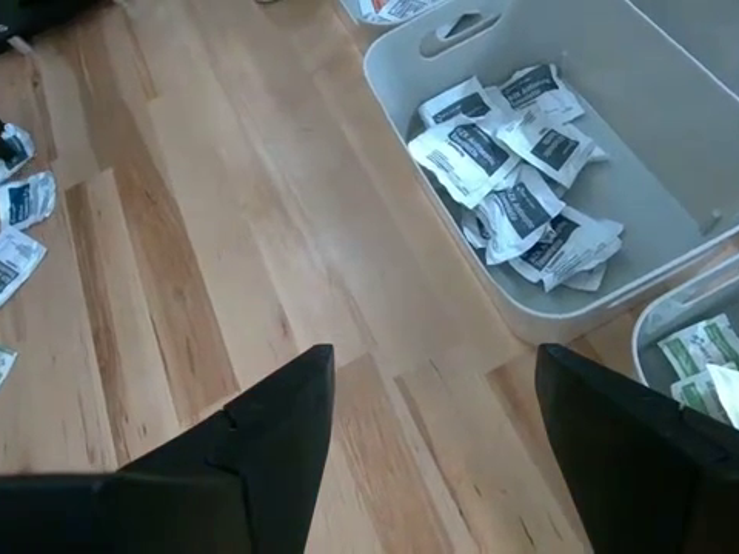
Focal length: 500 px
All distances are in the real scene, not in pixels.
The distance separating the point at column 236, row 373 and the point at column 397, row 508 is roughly 128 millimetres.
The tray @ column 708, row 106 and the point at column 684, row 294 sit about 103 millimetres from each other.
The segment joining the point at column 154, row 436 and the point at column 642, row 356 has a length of 283 millimetres.
